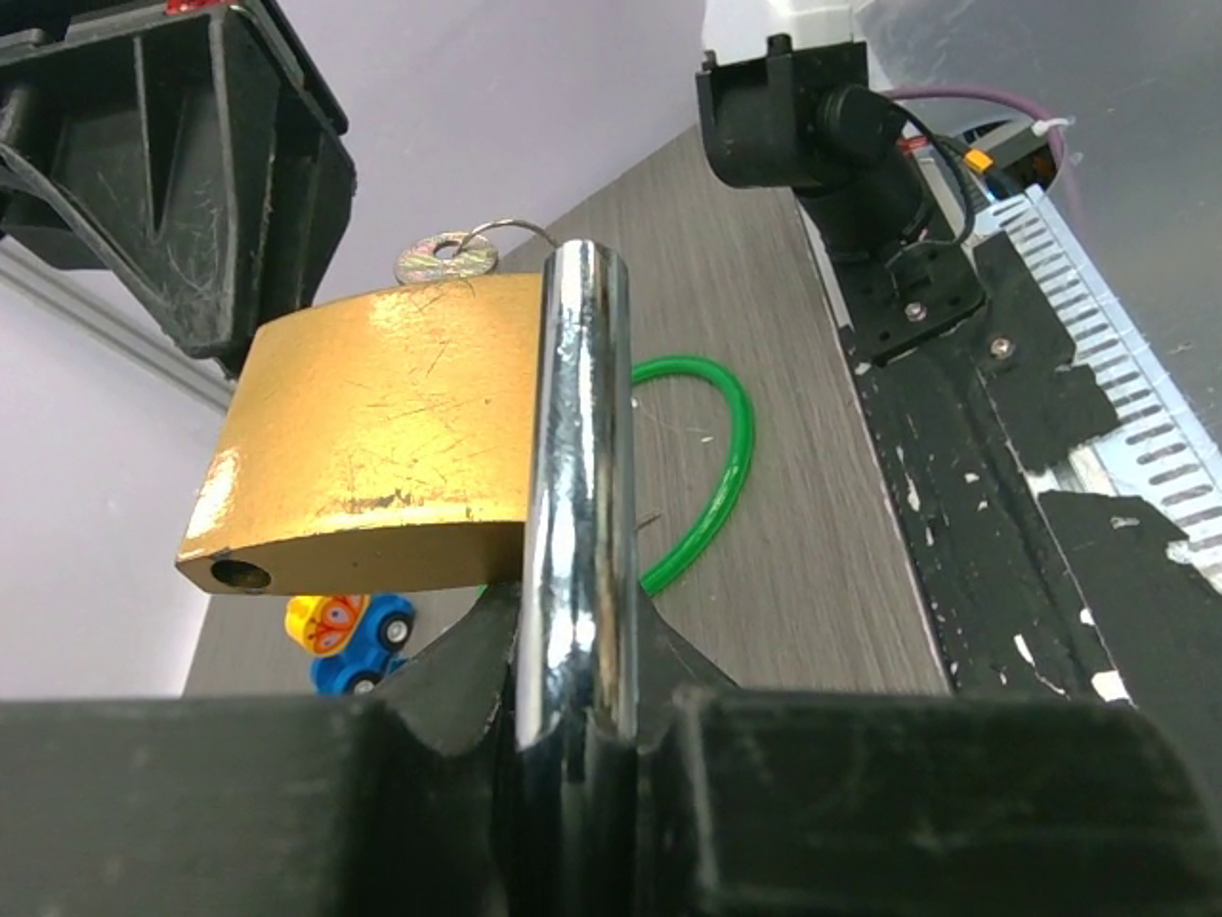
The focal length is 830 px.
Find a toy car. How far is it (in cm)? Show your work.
Location: (348, 629)
Endpoints: (303, 646), (406, 643)
Apparent size = √((406 - 303)² + (646 - 643)²) = 103 px
True size ≈ 7.4 cm
Depth = focal length · true size / apparent size = 830 · 7.4 / 103 = 59.6 cm
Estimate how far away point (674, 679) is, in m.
0.085
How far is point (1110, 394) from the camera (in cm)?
37.1
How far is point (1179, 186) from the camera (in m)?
0.401
